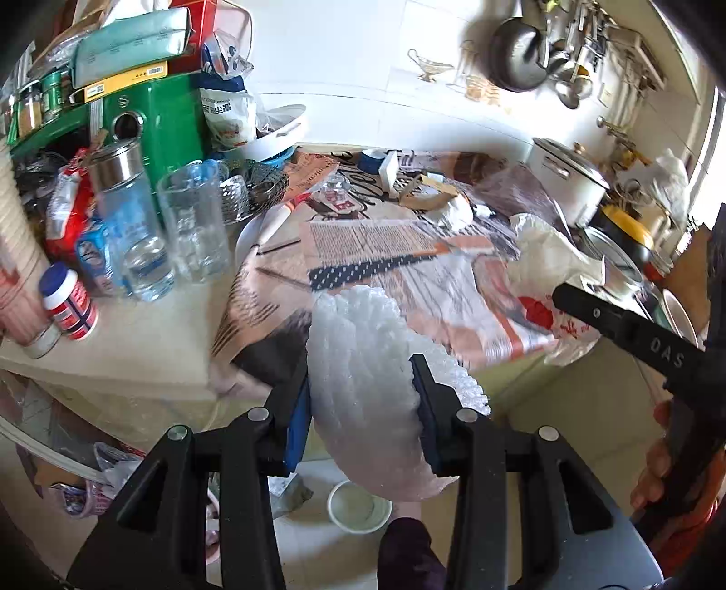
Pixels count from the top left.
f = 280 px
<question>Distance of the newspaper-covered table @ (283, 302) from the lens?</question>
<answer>about 11.8 in</answer>
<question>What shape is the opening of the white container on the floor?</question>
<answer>Its opening is round.</answer>
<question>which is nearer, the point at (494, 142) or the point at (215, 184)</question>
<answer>the point at (215, 184)</answer>
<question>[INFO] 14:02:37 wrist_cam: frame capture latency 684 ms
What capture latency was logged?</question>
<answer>684 ms</answer>
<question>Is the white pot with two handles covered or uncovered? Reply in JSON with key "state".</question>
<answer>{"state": "covered"}</answer>
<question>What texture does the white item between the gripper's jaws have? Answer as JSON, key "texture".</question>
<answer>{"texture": "bubbly"}</answer>
